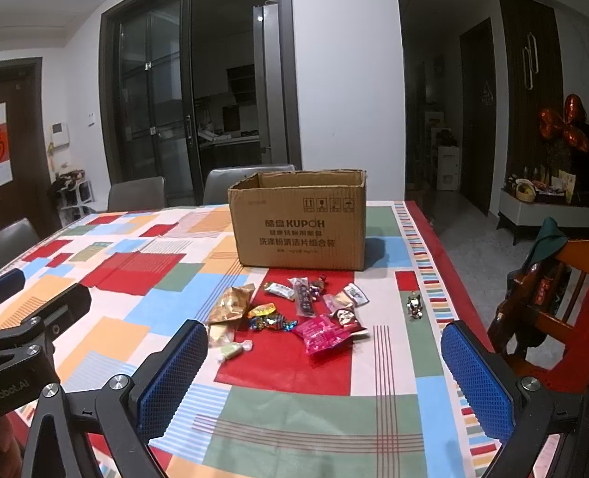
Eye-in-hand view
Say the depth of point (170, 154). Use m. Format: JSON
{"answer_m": 1.856}
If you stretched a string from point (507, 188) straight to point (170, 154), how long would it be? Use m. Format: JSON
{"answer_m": 2.729}
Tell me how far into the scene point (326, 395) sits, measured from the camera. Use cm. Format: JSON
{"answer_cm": 26.6}
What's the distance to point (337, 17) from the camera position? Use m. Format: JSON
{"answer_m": 1.195}
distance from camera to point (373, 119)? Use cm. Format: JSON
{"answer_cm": 141.3}
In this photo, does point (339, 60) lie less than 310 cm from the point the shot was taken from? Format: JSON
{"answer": true}
